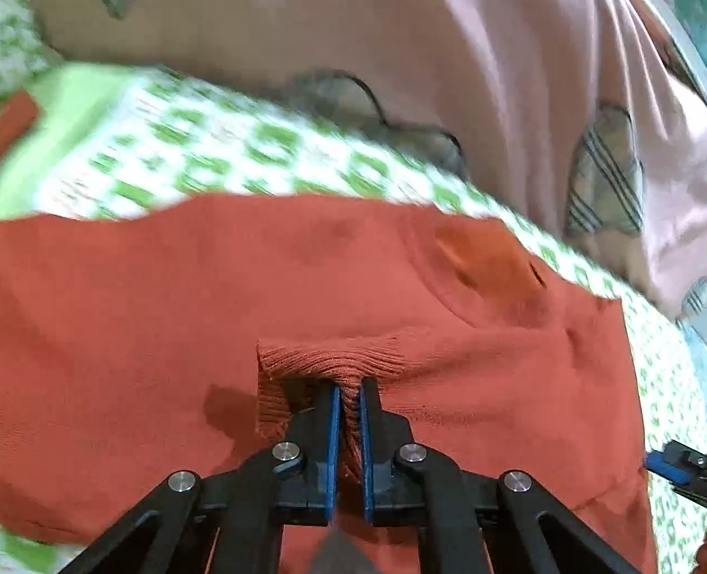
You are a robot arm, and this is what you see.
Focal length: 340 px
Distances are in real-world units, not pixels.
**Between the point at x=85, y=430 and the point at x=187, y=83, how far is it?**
Roughly 0.302 m

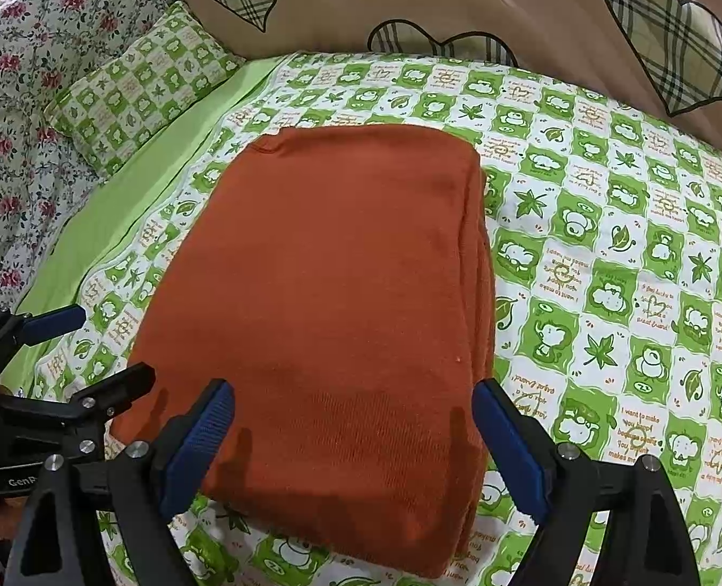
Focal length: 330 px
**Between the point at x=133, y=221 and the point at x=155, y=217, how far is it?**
Roughly 0.043 m

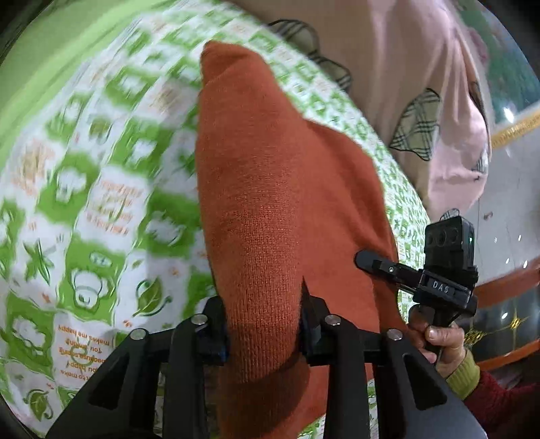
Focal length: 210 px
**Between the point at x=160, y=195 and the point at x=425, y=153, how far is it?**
Roughly 0.614 m

